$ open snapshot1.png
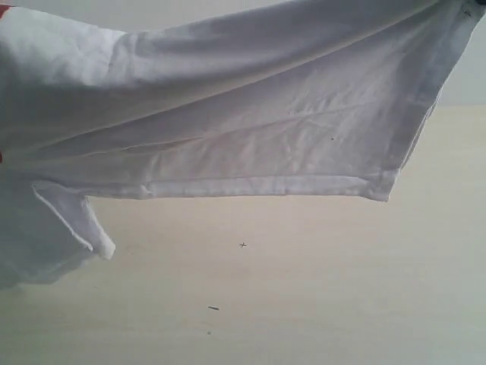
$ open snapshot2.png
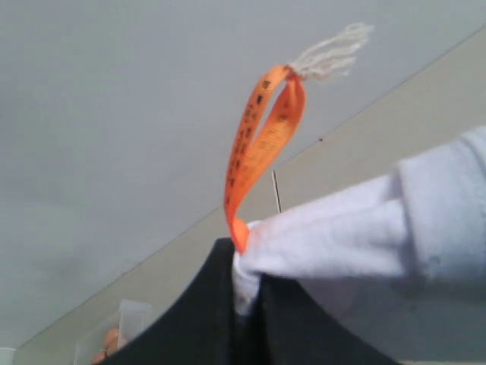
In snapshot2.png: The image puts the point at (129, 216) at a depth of 782 millimetres.
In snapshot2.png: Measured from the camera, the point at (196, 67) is 541 millimetres away.
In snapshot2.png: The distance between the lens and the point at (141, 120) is 592 millimetres.
